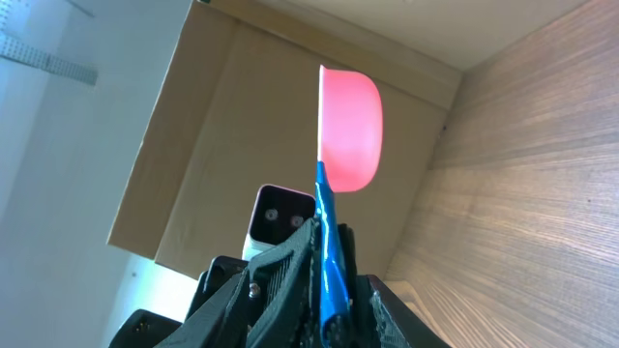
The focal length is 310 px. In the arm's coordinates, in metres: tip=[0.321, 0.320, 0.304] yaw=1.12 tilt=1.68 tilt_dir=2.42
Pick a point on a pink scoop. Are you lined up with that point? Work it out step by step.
Pink scoop: pixel (351, 109)
Where the gripper would land if it went straight down: (323, 295)
Offset right in the image ≈ 0.061 m
Offset up in the image ≈ 0.060 m
Image right, in the arm's axes = (cos(yaw), sin(yaw)) = (cos(1.12), sin(1.12)) = (0.436, 0.900)
Image up, in the arm's axes = (-sin(yaw), cos(yaw)) = (-0.900, 0.436)
Move = offset right * image right + offset up * image up = 0.061 * (0.436, 0.900) + 0.060 * (-0.900, 0.436) = (-0.027, 0.081) m
New position = tip + move = (0.321, 0.320) + (-0.027, 0.081) = (0.294, 0.401) m
Length of the move = sqrt((-0.027)^2 + 0.081^2) = 0.085 m
Lined up (within 0.02 m)? 0.085 >= 0.02, so no
